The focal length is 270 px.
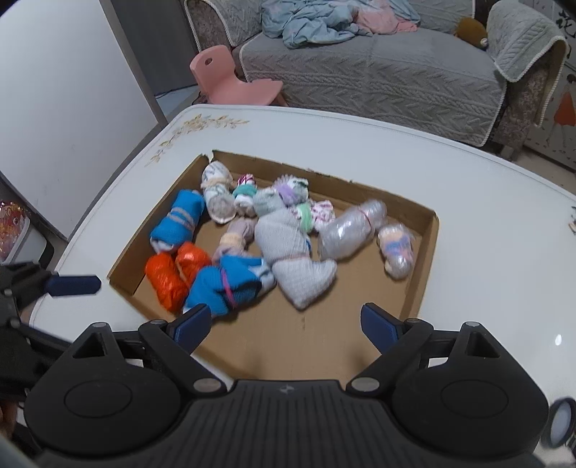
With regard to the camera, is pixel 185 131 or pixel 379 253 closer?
pixel 379 253

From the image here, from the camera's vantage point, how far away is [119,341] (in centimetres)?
7.3

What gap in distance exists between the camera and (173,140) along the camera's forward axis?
16.55 inches

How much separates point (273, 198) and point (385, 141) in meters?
0.200

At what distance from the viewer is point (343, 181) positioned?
0.266m

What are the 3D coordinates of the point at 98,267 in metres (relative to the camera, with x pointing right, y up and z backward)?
(-0.269, -0.021, -0.302)

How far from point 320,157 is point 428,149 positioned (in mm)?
158

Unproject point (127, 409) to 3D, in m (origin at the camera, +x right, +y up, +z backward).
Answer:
(-0.037, -0.035, -0.044)

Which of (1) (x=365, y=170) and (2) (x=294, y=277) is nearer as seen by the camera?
(2) (x=294, y=277)

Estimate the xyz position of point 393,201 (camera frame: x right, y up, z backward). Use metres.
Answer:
(0.102, 0.051, -0.252)

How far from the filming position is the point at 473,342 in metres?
0.074

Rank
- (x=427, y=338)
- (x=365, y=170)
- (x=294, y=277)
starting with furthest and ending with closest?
(x=365, y=170), (x=294, y=277), (x=427, y=338)

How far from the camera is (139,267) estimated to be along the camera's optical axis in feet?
0.906

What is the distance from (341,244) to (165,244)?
185mm

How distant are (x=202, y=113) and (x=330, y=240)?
40.0 centimetres

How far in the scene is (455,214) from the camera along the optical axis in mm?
270

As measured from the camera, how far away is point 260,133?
0.387 metres

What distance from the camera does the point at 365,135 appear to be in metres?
0.352

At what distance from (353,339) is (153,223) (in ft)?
0.808

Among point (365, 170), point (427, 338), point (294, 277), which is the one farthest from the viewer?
point (365, 170)

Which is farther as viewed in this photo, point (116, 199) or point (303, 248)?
point (116, 199)

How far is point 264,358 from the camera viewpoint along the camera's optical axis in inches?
8.83

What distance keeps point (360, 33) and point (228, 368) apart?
111.8 centimetres
